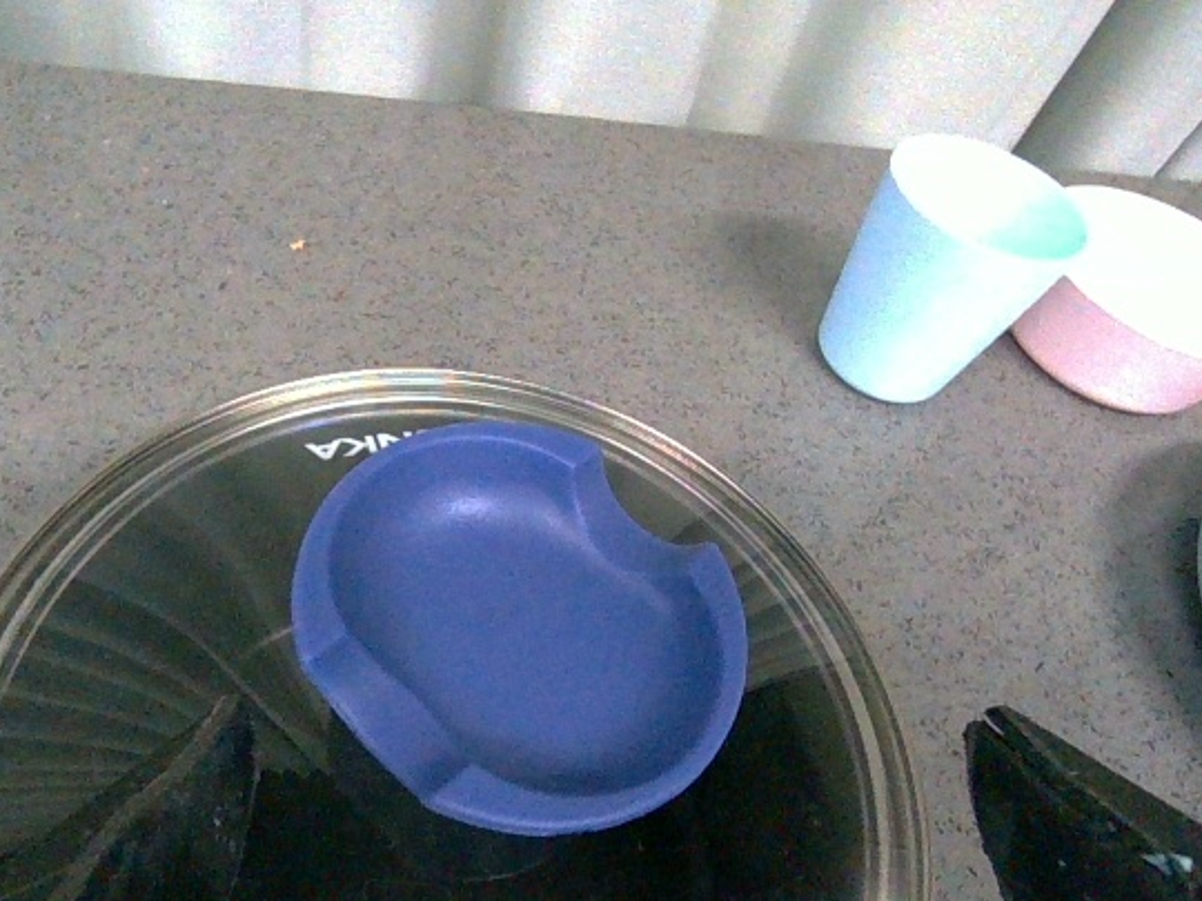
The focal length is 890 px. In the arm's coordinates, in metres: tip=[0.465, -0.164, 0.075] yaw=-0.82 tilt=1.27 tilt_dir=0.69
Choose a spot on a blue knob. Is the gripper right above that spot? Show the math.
Blue knob: pixel (519, 630)
Spot straight below the gripper: (576, 772)
Error right in the picture ≈ -0.007 m
Error up in the picture ≈ 0.020 m
Picture right, in the arm's axes = (cos(yaw), sin(yaw)) = (cos(-0.82), sin(-0.82)) = (0.682, -0.731)
Picture up, in the arm's axes = (-sin(yaw), cos(yaw)) = (0.731, 0.682)
Move = error right × picture right + error up × picture up = -0.007 × (0.682, -0.731) + 0.020 × (0.731, 0.682) = (0.010, 0.019) m
Target = tip + move = (0.465, -0.164) + (0.010, 0.019) = (0.475, -0.145) m
Distance to move = √(0.010² + 0.019²) = 0.021 m
Lined up (within 0.02 m)? 0.021 ≥ 0.02, so no
